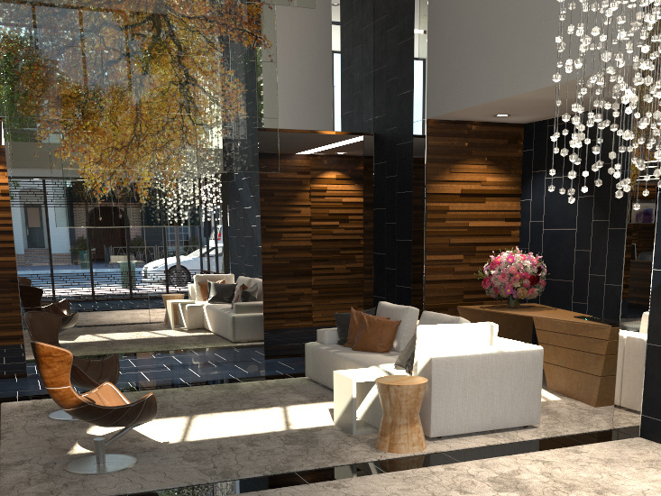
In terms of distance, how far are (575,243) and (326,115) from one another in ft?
11.3

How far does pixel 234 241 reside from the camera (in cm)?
966

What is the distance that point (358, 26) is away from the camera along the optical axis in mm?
10221

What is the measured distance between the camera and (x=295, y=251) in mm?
13065

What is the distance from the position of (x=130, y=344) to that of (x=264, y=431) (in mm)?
3536

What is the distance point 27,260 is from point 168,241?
157 cm

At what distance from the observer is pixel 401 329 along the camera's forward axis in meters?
7.61

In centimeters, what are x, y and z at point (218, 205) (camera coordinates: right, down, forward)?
(-133, -48, 958)

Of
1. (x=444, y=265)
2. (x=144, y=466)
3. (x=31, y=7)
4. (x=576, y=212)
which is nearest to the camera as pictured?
(x=144, y=466)

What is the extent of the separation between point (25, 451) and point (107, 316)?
138 inches

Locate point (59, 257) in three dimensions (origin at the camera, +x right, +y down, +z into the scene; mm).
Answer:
(-3026, 121, 8897)

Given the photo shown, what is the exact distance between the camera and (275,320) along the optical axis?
12.9 metres

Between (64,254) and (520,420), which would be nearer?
(520,420)

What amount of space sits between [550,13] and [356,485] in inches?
176

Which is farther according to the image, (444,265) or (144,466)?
(444,265)

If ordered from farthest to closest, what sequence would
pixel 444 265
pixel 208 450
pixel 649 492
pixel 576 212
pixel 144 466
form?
pixel 444 265 > pixel 576 212 > pixel 208 450 > pixel 144 466 > pixel 649 492

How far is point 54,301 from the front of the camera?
887 centimetres

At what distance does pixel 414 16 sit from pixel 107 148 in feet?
12.2

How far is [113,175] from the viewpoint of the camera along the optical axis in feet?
27.0

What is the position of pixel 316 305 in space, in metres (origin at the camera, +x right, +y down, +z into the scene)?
(-0.24, 0.97, 13.21)

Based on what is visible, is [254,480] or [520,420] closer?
[254,480]

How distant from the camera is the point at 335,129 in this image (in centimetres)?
1013

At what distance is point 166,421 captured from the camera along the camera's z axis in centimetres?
656
